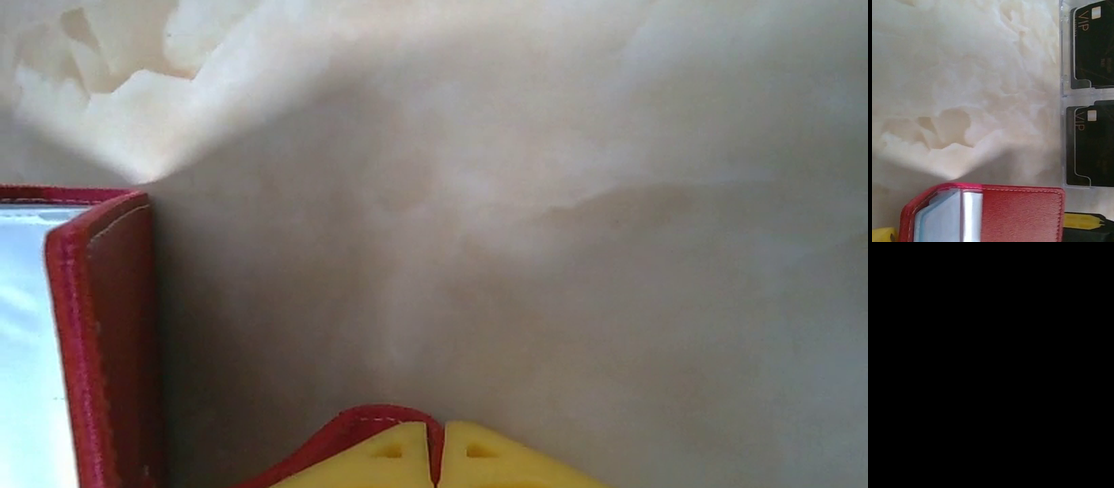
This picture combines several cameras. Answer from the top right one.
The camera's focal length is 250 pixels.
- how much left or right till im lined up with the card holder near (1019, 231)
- right 0.8cm
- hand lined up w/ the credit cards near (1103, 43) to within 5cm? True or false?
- false
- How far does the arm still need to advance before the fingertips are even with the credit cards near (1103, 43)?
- approximately 20.2cm
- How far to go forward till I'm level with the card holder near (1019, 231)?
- approximately 5.1cm
